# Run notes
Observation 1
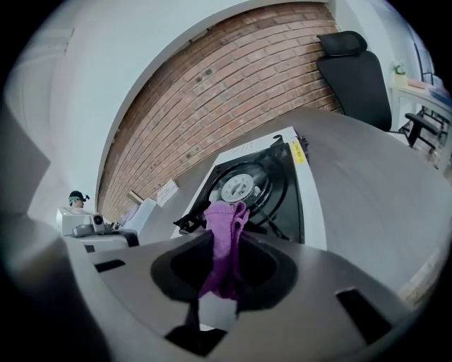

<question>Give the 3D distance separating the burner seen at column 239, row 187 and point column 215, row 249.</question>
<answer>12.9 cm</answer>
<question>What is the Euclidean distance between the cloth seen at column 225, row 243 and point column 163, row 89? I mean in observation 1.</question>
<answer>85.9 cm</answer>
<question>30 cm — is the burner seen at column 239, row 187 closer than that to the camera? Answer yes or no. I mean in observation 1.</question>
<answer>yes</answer>
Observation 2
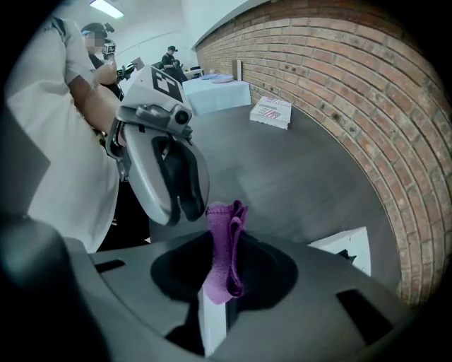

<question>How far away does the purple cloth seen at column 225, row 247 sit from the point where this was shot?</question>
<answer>8.6 cm</answer>
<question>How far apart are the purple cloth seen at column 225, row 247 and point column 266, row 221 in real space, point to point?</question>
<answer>17.2 cm</answer>
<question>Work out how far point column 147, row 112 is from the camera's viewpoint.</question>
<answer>8.8 cm</answer>
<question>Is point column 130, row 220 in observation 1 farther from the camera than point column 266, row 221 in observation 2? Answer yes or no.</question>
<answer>yes</answer>
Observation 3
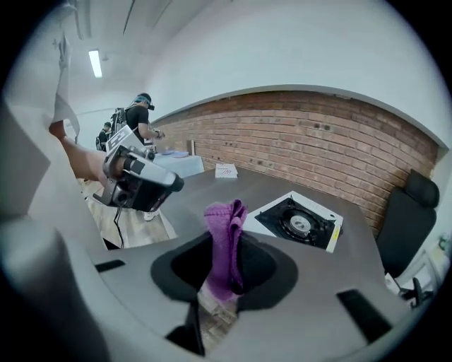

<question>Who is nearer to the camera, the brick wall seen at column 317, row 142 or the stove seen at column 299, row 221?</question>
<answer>the stove</answer>
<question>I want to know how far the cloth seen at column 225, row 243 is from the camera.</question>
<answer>9.0 cm</answer>
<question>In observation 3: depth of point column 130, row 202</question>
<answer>17.1 cm</answer>
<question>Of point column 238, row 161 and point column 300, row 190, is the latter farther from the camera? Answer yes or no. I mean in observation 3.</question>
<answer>no</answer>
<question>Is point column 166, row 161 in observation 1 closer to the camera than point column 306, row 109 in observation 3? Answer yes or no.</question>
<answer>no</answer>
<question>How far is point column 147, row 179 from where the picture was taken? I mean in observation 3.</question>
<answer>14.0 cm</answer>
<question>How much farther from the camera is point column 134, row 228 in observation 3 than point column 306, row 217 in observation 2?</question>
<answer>90.3 cm</answer>
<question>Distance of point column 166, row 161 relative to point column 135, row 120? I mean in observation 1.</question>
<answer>42.3 cm</answer>
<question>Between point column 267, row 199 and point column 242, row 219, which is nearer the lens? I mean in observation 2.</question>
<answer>point column 242, row 219</answer>
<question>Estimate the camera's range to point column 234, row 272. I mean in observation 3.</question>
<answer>8.0 cm</answer>
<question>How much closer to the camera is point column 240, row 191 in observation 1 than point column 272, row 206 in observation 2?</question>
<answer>4.5 cm</answer>
